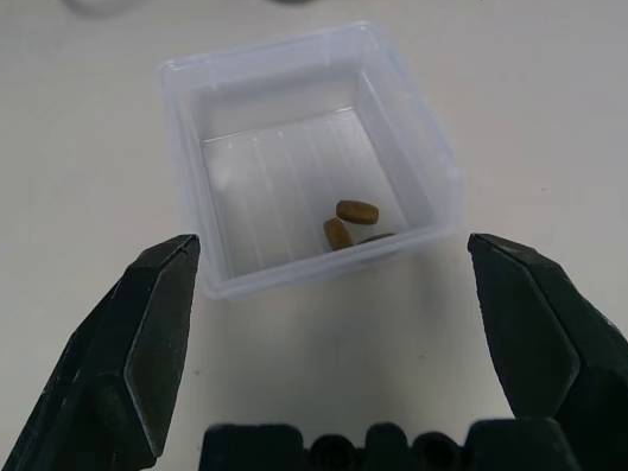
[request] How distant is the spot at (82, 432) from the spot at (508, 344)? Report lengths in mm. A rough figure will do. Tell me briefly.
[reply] Around 85 millimeters.
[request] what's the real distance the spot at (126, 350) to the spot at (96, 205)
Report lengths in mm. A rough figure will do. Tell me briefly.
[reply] Approximately 172 millimeters.
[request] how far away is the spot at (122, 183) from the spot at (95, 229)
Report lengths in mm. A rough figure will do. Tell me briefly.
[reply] roughly 28 millimeters
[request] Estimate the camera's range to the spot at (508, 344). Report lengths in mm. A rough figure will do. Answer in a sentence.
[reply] Its depth is about 104 millimeters.
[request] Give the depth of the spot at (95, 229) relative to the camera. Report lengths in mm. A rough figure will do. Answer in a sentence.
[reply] The spot at (95, 229) sits about 221 millimeters away.
